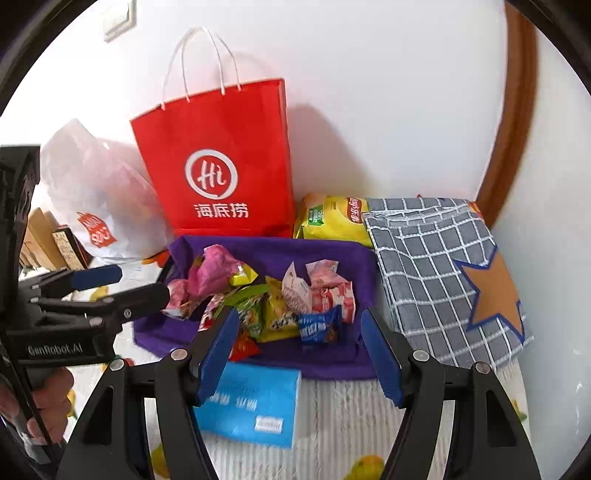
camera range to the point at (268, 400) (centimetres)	18.4
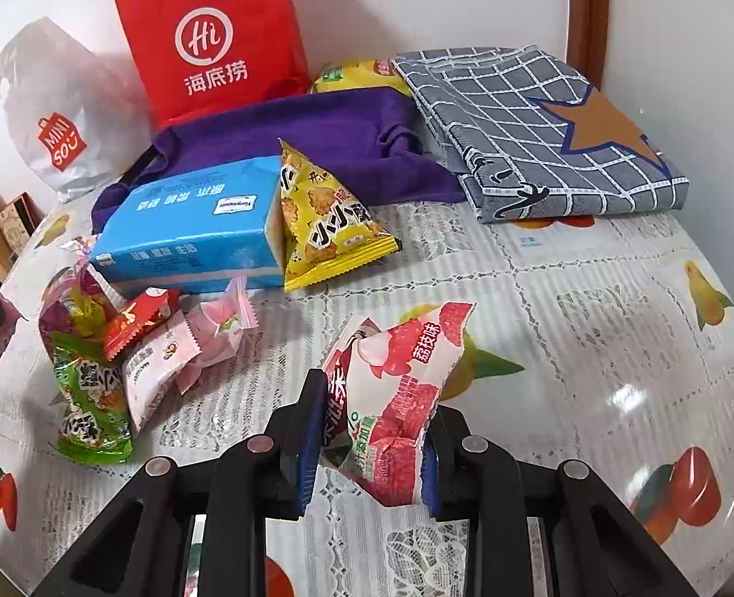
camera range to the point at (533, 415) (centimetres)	15.0
